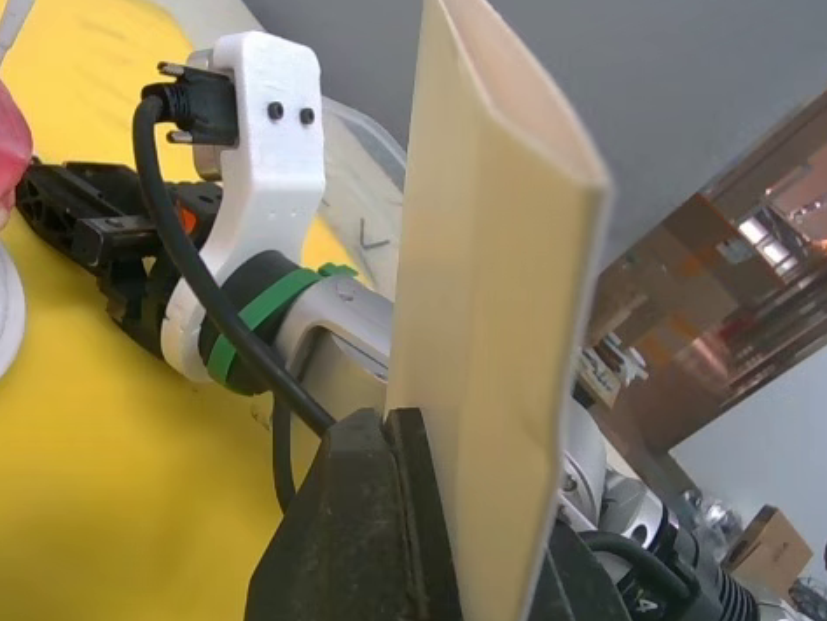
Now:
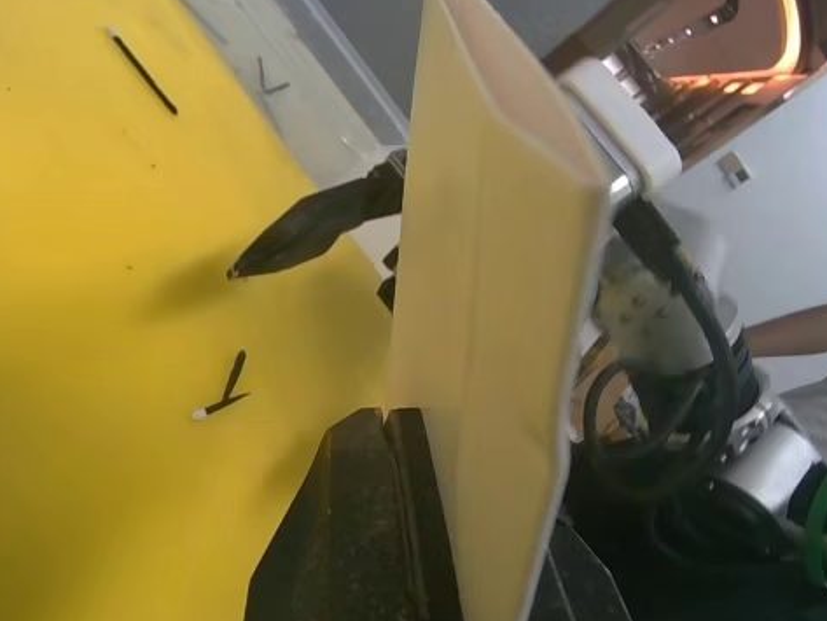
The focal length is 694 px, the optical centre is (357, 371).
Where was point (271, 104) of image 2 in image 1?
[369, 257]
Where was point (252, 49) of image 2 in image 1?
[356, 212]
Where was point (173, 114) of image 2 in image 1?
hidden
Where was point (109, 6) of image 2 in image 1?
hidden
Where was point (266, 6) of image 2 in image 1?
[374, 177]
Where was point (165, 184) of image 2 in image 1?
hidden
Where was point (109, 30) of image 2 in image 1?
hidden
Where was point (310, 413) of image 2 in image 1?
hidden
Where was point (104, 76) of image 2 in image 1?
hidden
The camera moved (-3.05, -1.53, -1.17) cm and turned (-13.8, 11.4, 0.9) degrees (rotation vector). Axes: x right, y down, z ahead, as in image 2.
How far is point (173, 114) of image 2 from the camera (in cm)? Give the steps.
Match in image 1: hidden, so can't triangulate
Depth by eye ≈ 34.6 cm
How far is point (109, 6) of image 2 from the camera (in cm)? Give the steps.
Match in image 1: hidden, so can't triangulate
Depth by eye ≈ 35.6 cm
